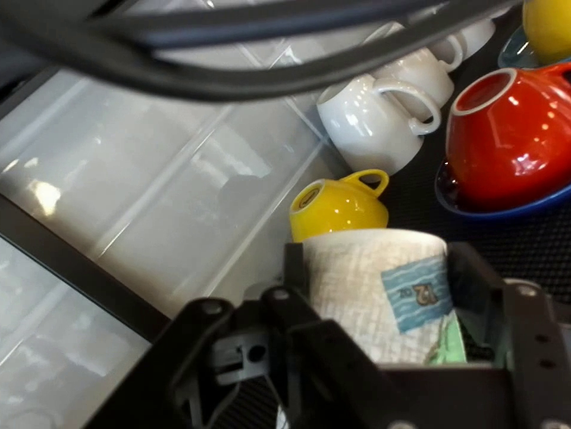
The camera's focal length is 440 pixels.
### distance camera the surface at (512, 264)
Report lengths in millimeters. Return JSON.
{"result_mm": 254}

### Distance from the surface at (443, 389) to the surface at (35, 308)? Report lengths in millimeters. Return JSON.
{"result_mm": 369}

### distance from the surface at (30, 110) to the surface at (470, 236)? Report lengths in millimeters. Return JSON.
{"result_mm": 359}

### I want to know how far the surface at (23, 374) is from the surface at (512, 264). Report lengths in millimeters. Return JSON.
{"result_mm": 378}

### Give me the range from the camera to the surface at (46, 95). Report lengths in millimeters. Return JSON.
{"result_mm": 374}

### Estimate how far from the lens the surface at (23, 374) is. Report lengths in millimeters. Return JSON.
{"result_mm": 362}

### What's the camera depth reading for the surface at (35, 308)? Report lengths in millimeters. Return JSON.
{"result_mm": 366}

